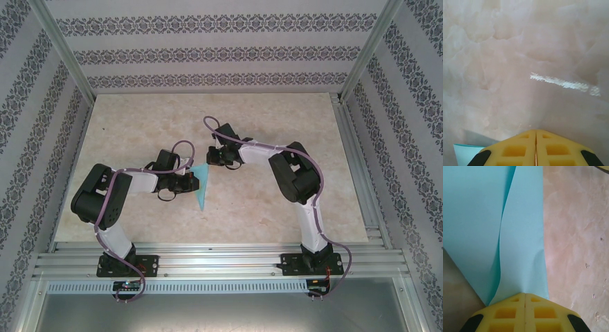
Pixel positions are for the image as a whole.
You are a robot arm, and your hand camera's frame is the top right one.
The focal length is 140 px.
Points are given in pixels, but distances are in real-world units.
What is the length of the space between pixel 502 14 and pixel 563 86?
0.240 ft

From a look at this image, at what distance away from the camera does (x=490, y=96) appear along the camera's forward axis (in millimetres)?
118

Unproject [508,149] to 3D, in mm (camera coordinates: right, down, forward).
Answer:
(-9, 35, 71)

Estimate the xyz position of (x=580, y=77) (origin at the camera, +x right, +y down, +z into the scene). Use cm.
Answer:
(3.2, -0.3, 7.7)

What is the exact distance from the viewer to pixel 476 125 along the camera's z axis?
130 mm

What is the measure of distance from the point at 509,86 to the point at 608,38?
7.2cm

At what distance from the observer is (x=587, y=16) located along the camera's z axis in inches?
2.93

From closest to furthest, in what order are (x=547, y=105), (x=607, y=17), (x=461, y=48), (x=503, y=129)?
(x=607, y=17) → (x=547, y=105) → (x=503, y=129) → (x=461, y=48)

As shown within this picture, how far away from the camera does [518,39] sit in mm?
100

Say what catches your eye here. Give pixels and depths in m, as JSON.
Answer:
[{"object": "table", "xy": [563, 41], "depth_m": 0.082}]

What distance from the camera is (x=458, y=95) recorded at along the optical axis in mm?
143

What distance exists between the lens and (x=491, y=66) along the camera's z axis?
0.382ft

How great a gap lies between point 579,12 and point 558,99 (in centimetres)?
5.3

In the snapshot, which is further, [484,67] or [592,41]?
[484,67]

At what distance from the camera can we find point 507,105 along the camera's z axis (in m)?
0.108

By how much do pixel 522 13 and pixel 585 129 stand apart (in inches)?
3.46

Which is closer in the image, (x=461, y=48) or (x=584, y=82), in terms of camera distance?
(x=584, y=82)

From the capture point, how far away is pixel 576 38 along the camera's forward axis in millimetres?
78
